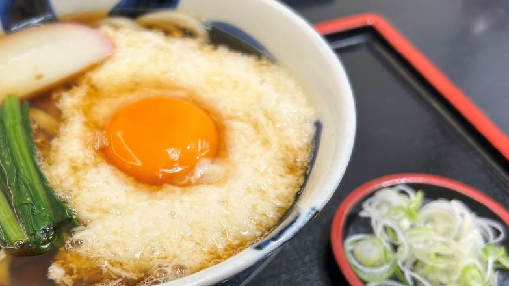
**Tell me the distance from the camera to the green leafy vegetable at pixel <21, 172>.**
23.3cm

**Estimate depth: the raw egg yolk.**
25.0cm

**Let me check the distance from the raw egg yolk at pixel <160, 139> to the green leafy vegetable at pixel <21, 172>.**
4.9cm

